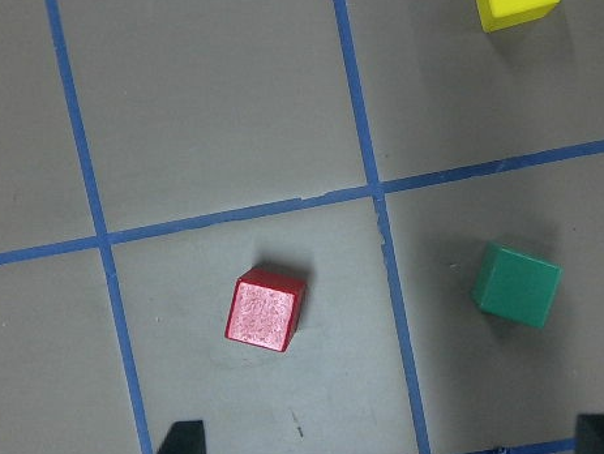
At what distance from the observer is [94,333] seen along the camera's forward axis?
0.539 meters

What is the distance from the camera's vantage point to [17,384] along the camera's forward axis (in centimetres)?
55.4

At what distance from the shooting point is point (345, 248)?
1.649ft

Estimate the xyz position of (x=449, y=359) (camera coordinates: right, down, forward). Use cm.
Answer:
(12.3, 11.0, 49.9)

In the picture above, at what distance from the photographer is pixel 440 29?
0.474 meters

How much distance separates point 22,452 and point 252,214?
30.0 cm

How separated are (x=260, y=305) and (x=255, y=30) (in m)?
0.223

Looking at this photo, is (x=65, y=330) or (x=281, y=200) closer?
(x=281, y=200)

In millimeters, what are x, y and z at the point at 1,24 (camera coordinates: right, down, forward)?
(-253, -172, 523)

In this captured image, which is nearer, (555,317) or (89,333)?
(555,317)

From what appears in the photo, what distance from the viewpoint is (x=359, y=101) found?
0.489 metres

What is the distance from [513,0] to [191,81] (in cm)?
26.0

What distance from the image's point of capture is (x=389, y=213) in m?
0.494

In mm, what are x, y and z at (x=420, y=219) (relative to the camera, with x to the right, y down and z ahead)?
(97, -6, 491)

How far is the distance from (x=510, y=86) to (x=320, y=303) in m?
0.235

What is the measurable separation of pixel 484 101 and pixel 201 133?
23.3cm

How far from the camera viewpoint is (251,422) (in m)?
0.529

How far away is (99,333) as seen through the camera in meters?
0.539

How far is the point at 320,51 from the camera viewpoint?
0.489 metres

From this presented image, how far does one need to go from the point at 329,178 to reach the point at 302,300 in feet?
0.343
